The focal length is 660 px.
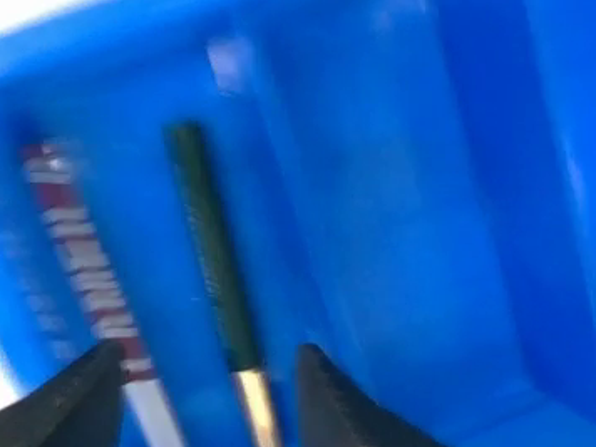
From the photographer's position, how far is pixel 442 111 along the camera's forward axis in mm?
262

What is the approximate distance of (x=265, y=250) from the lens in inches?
9.80

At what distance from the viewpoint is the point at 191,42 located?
213 millimetres

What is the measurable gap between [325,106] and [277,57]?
25mm

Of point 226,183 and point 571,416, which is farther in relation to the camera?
point 571,416

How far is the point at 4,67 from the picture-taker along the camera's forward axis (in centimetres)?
14.4

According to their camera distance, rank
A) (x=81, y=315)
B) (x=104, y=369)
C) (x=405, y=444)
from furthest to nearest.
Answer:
1. (x=81, y=315)
2. (x=104, y=369)
3. (x=405, y=444)

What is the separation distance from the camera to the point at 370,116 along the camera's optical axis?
0.25 meters

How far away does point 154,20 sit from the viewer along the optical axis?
0.502ft

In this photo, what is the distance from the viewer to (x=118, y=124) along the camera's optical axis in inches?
8.98

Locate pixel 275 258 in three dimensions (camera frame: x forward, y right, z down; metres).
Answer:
(0.251, -0.009, 0.014)

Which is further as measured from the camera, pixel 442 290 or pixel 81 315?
pixel 442 290

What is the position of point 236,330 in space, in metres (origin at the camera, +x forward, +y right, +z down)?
(0.239, -0.023, 0.040)

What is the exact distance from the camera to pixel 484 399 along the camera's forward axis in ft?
0.93

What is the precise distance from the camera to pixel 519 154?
0.803 feet

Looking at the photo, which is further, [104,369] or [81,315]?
[81,315]

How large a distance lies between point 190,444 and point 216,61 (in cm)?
14.5

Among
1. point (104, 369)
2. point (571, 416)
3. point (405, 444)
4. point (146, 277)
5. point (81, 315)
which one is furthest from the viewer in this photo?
point (571, 416)

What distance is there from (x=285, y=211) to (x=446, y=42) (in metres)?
0.09

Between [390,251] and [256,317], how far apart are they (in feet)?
0.19

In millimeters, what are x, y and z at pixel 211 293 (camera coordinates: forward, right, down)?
(239, -32, 26)

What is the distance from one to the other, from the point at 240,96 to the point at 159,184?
0.04m

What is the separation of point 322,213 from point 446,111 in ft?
0.20
